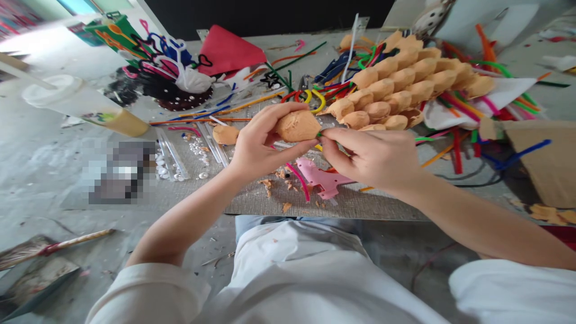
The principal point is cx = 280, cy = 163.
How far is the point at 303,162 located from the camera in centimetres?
25.9

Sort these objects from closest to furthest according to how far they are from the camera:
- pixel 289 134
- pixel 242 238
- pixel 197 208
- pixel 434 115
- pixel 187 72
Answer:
pixel 289 134, pixel 197 208, pixel 434 115, pixel 187 72, pixel 242 238

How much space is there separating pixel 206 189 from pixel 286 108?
0.567 feet

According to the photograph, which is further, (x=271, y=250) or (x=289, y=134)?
(x=271, y=250)

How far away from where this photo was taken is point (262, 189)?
26.6 centimetres

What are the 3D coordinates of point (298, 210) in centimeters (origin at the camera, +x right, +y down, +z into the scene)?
(3.0, 10.6, 24.3)

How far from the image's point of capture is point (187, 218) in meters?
0.196

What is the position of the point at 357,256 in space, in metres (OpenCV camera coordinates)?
(0.160, 0.260, 0.298)

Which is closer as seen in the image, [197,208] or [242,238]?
[197,208]

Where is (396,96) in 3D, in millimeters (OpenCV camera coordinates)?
(226, -173, 277)

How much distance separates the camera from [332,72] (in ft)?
1.281

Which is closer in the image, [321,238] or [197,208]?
[197,208]

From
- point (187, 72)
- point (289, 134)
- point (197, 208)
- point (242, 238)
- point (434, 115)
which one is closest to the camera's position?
point (289, 134)

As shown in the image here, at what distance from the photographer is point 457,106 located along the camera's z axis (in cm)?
29.0

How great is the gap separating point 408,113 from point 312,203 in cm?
32.4

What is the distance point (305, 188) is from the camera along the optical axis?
241 mm

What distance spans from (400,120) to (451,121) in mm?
106

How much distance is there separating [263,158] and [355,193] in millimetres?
190

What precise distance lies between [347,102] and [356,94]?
0.040 meters

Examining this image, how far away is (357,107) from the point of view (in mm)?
306

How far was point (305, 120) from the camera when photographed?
149 mm

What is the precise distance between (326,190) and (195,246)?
1284 millimetres

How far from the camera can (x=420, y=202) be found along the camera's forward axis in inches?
6.40
